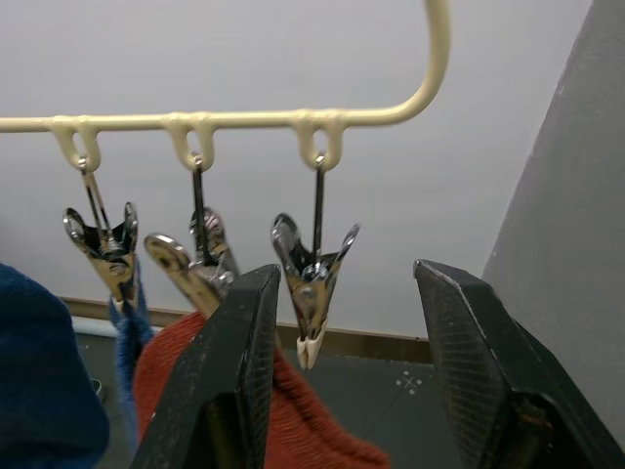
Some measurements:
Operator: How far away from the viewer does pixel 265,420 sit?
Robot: About 7.7 centimeters
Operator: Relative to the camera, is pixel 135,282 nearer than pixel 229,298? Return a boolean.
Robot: False
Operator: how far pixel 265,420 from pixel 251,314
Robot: About 2.2 centimeters
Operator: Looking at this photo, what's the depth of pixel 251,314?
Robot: About 7.6 centimeters
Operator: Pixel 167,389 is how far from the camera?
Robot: About 6.5 centimeters
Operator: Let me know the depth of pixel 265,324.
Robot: About 8.1 centimeters
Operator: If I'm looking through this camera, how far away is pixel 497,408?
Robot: About 6.3 centimeters
